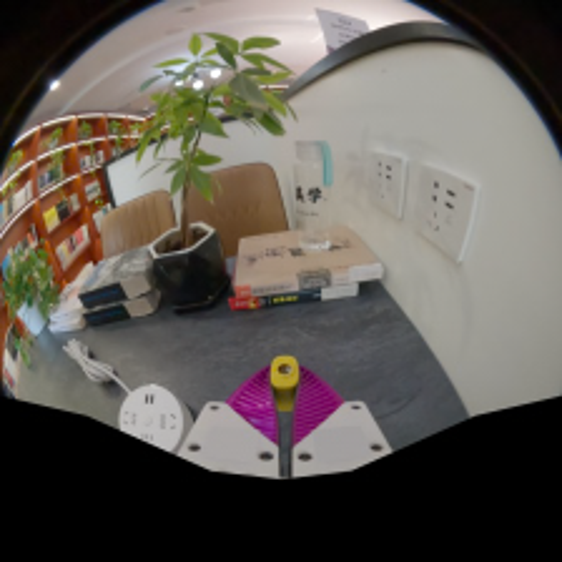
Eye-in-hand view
the point at 164,407 camera distance: 189 millimeters.
the point at 292,96 range from camera: 553 millimeters.
camera proximity the point at 405,372 vs the point at 362,116: The point at 405,372.
distance camera to the point at 169,349: 295 millimeters.
depth reading for the point at 357,154: 328 millimeters.
